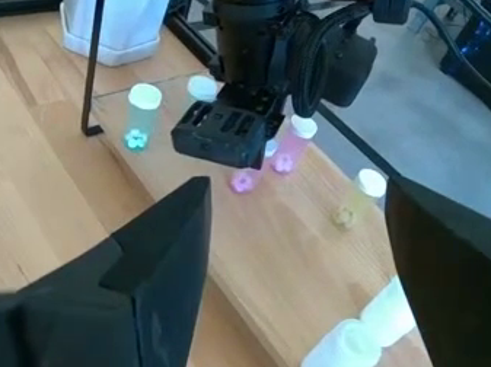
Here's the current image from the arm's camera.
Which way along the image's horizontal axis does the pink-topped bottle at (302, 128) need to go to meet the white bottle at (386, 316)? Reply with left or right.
Right.
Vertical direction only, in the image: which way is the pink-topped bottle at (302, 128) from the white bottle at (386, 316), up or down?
Up.
